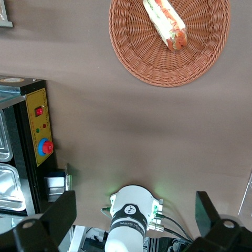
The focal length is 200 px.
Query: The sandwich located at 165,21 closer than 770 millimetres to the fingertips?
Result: Yes.
